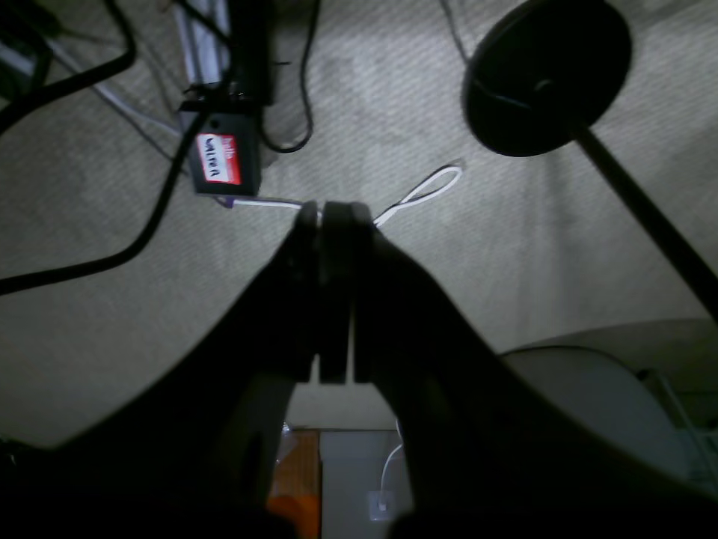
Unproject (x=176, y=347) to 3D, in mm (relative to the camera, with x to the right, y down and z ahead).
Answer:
(-468, 200, 1027)

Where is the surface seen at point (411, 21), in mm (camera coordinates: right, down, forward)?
(63, -300, 498)

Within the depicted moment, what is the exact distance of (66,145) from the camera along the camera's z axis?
0.61 metres

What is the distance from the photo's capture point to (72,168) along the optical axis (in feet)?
2.10

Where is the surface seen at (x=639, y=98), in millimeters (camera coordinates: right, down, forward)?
(393, -240, 588)

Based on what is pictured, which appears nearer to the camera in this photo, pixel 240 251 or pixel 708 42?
pixel 708 42

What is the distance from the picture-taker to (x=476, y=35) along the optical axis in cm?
51.4

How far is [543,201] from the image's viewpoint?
717mm

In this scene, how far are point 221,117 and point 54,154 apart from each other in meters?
0.33

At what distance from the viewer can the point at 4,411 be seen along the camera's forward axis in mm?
1226

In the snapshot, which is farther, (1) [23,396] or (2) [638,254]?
(1) [23,396]

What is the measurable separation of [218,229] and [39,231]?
32.9cm

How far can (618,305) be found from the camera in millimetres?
953

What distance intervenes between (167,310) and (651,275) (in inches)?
41.44

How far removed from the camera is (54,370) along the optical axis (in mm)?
1077

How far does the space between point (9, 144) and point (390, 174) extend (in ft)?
1.95

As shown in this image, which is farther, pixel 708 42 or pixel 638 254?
pixel 638 254

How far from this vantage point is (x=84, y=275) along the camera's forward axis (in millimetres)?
821

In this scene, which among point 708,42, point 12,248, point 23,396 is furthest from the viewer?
point 23,396

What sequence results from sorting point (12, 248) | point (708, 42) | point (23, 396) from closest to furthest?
point (708, 42) → point (12, 248) → point (23, 396)

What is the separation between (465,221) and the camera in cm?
74.1

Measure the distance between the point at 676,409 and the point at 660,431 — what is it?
1.219 feet

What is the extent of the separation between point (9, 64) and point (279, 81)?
0.34 m
